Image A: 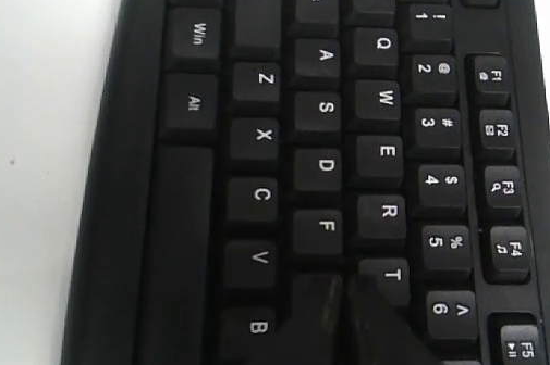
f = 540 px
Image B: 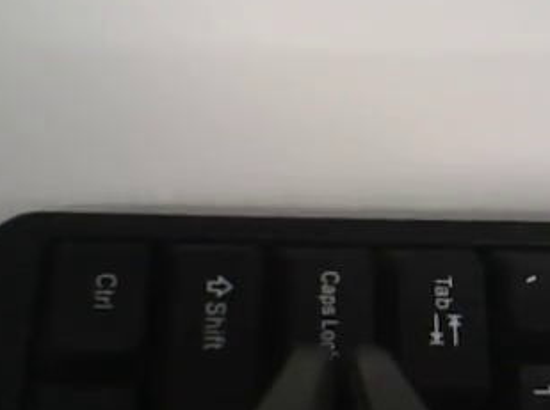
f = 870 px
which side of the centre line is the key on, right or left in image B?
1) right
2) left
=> 1)
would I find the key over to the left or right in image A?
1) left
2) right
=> 1)
